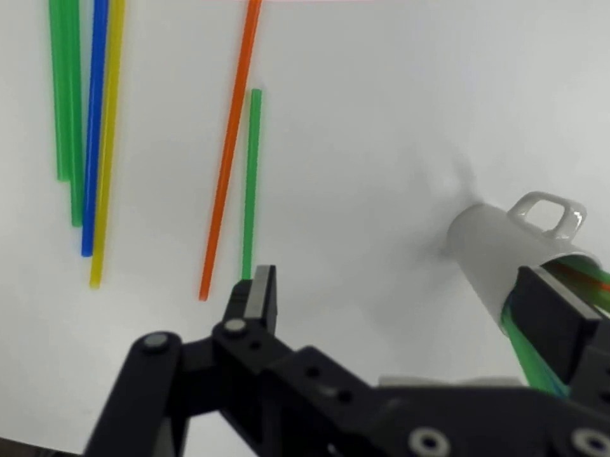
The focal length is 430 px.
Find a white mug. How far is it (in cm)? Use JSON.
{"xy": [494, 244], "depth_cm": 35.1}
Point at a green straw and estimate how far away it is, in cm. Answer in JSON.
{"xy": [251, 185], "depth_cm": 34.9}
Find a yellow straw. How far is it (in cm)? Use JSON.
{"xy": [108, 146], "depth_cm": 31.0}
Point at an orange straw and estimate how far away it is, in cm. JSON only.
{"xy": [230, 139], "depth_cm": 32.7}
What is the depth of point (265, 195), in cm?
35.6
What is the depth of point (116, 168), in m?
0.32
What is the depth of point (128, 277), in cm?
36.5
